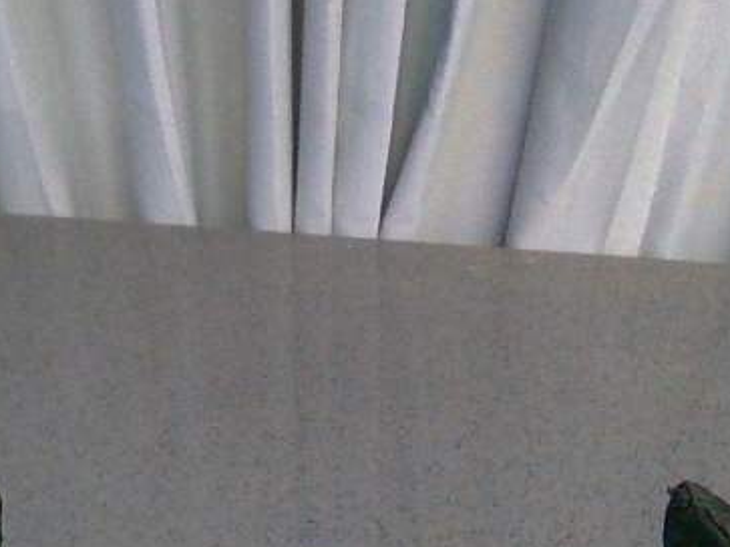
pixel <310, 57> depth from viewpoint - 60 centimeters
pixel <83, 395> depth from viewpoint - 48 centimeters
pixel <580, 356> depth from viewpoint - 54 centimeters
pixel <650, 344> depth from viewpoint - 55 centimeters
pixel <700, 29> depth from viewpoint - 56 centimeters
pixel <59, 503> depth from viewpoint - 40 centimeters
